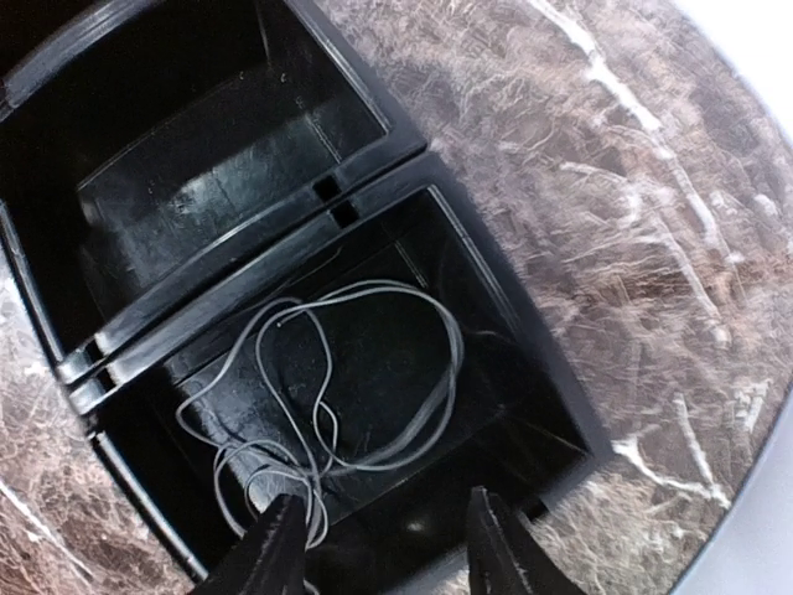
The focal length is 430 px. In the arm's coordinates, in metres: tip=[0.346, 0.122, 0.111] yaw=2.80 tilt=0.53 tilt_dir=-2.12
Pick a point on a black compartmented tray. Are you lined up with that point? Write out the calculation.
Black compartmented tray: pixel (166, 124)
Where the gripper would land: (362, 426)
Gap right in the image ≈ -0.103 m
Gap up in the image ≈ 0.149 m
Image right, in the arm's axes = (cos(yaw), sin(yaw)) = (cos(2.80), sin(2.80)) = (-0.942, 0.335)
Image up, in the arm's axes = (-sin(yaw), cos(yaw)) = (-0.335, -0.942)
Move = gap right × image right + gap up × image up = -0.103 × (-0.942, 0.335) + 0.149 × (-0.335, -0.942) = (0.047, -0.175) m
New position = tip + move = (0.346, 0.122) + (0.047, -0.175) = (0.393, -0.053) m
Distance to move = √(0.047² + (-0.175)²) = 0.181 m
Lined up (within 0.02 m)? 0.181 ≥ 0.02, so no
